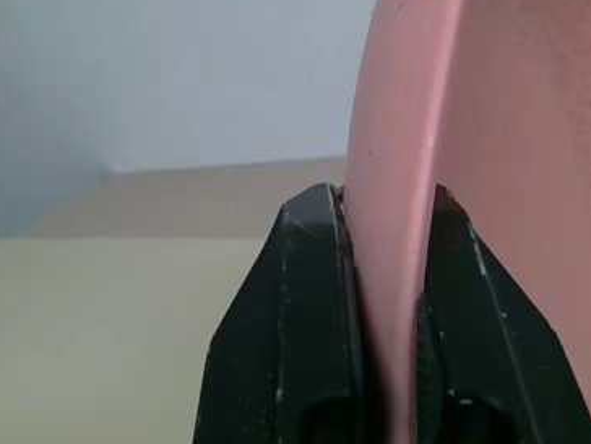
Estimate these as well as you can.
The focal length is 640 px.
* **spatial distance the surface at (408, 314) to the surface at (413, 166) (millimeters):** 15
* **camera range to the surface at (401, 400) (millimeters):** 65
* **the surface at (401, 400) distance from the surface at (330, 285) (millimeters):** 13
